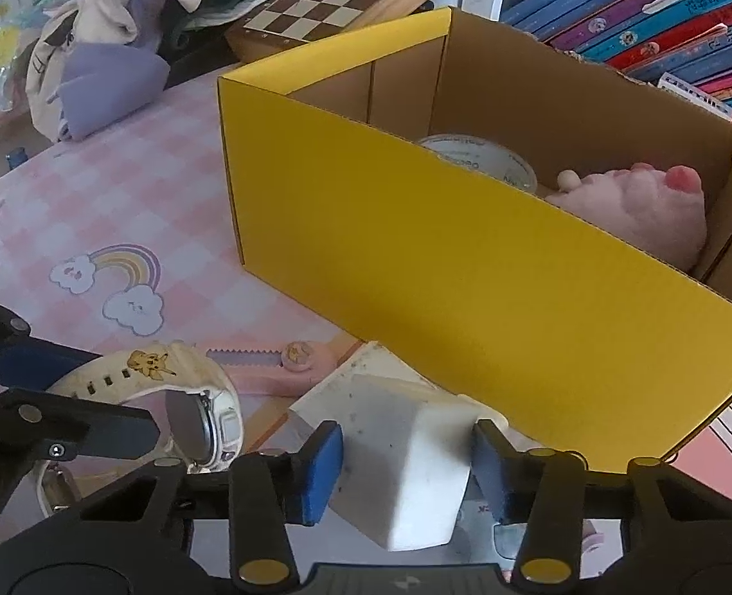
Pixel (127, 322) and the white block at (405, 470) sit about 19 cm from each other.
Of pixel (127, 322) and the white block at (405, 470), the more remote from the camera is pixel (127, 322).
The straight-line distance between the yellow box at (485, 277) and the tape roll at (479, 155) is 18 cm.
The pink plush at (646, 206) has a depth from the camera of 24 cm.
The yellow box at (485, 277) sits 17 cm from the camera.
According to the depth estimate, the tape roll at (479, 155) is 31 cm from the camera.
